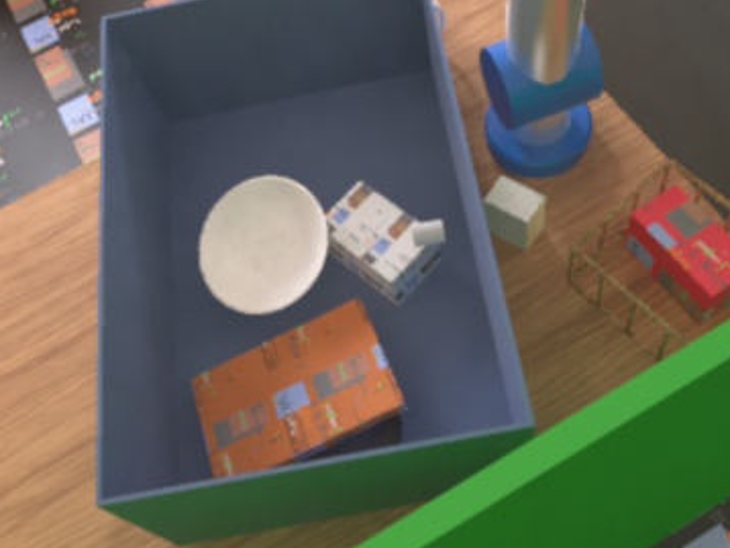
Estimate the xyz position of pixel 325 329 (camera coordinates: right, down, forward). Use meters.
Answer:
(-0.047, 0.065, 1.031)

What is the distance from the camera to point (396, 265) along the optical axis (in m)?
1.017

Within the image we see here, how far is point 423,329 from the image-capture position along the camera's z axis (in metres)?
1.051

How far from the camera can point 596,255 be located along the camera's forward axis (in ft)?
3.454

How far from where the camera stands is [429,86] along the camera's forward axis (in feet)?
3.974

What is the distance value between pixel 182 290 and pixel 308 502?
1.200 ft

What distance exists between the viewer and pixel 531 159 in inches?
43.13

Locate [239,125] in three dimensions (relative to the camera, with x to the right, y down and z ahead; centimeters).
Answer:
(-17.8, -21.3, 123.2)

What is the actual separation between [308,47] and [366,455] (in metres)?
0.607

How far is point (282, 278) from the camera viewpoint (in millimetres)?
1074

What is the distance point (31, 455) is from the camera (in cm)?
106.0

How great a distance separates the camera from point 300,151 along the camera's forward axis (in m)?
1.195

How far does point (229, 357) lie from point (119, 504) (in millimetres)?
305

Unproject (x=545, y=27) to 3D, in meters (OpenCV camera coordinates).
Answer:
(0.189, -0.259, 0.898)

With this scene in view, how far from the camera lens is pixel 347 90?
1.230 m
